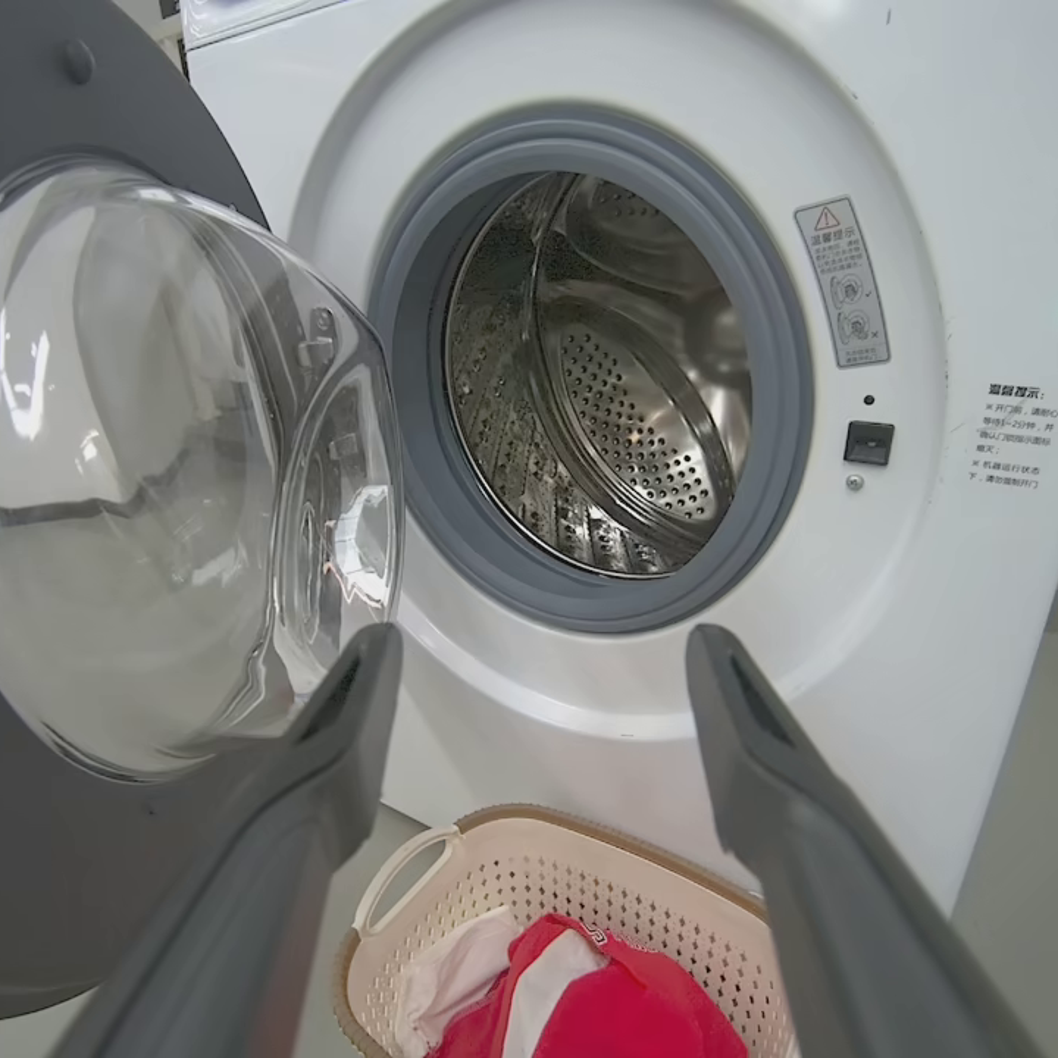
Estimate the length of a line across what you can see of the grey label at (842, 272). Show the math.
Actual size ≈ 8.1 cm
Endpoints: (822, 203), (868, 363)
Apparent size = √((868 - 822)² + (363 - 203)²) = 166 px
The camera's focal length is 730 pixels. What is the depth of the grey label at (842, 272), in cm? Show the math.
Depth = focal length · actual size / apparent size = 730 · 8.1 / 166 = 35.6 cm
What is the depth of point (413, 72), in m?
0.438
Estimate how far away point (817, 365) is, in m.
0.375
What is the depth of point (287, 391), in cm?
33.0
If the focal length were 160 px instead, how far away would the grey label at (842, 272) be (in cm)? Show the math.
Depth = focal length · actual size / apparent size = 160 · 8.1 / 166 = 7.8 cm
